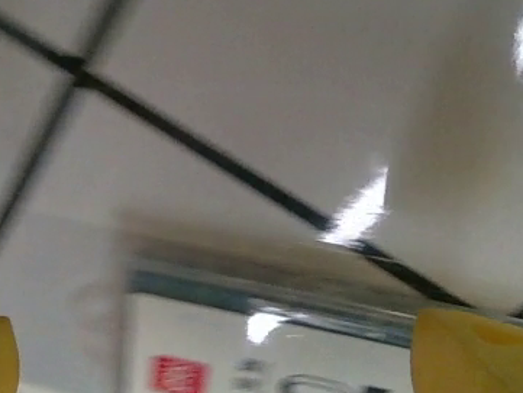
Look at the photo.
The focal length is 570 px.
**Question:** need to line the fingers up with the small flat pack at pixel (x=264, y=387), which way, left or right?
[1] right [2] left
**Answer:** [1] right

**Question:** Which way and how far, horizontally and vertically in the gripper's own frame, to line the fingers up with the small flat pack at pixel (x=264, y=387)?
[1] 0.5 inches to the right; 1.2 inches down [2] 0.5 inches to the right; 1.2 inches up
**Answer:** [1] 0.5 inches to the right; 1.2 inches down

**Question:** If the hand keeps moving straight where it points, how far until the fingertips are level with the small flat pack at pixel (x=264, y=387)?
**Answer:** 0.7 inches

